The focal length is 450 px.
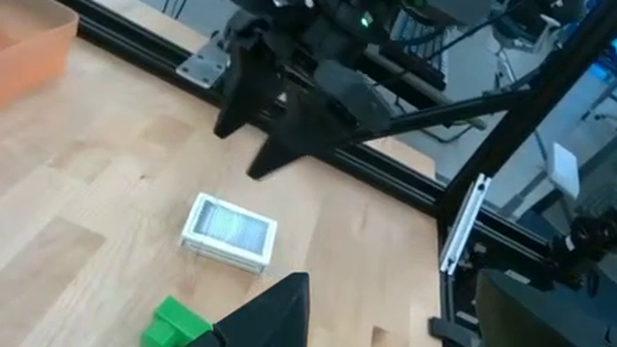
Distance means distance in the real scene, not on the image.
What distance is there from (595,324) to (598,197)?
59.30 inches

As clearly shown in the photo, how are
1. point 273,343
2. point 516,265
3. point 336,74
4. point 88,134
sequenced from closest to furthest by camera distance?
point 273,343
point 336,74
point 88,134
point 516,265

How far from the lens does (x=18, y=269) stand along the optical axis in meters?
0.37

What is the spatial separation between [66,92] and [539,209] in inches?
53.86

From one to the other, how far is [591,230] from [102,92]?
0.74 meters

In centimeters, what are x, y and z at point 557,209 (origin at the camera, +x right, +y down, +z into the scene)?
(81.3, 11.6, 139.4)

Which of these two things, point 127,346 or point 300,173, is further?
point 300,173

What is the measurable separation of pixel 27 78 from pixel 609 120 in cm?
583.4

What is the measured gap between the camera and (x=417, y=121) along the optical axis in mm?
609

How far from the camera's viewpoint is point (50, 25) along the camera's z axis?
577 mm

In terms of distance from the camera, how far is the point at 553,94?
21.29 inches

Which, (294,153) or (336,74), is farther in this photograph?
(294,153)

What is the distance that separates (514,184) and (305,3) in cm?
129.7

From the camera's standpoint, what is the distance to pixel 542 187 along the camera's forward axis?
4.428ft

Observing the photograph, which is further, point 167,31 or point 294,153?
point 167,31

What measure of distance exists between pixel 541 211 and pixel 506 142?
3.198 ft

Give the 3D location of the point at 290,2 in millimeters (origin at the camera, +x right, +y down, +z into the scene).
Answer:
(-10, -107, 293)

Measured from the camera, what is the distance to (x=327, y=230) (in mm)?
565

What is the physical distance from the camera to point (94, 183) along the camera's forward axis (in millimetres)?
471

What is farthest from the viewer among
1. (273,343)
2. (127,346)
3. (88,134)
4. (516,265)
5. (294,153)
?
(516,265)

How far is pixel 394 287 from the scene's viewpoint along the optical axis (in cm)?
53.8

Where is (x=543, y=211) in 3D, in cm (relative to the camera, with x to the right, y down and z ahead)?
(77.6, 12.2, 141.4)

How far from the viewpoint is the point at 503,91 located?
57.0 cm
